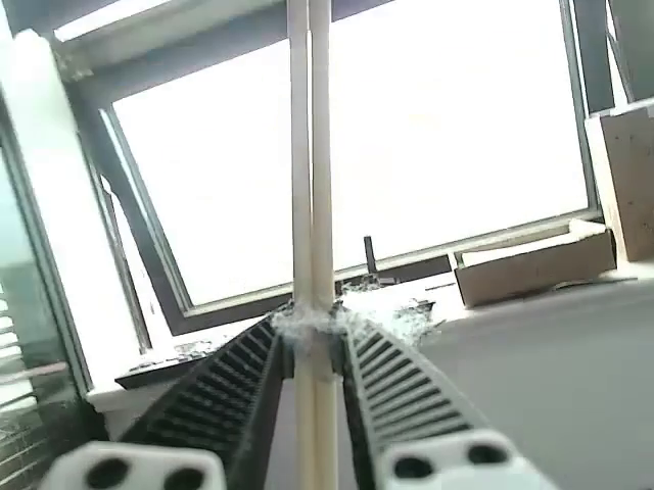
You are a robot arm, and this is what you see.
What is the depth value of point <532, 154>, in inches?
33.2 inches, roughly.

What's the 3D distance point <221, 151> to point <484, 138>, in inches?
19.5 inches or so.

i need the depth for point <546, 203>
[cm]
85.1 centimetres.

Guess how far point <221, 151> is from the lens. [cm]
Roughly 90.0 centimetres.

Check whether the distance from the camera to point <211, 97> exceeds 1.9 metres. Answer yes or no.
No

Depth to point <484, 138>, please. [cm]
It's roughly 85.6 centimetres from the lens.

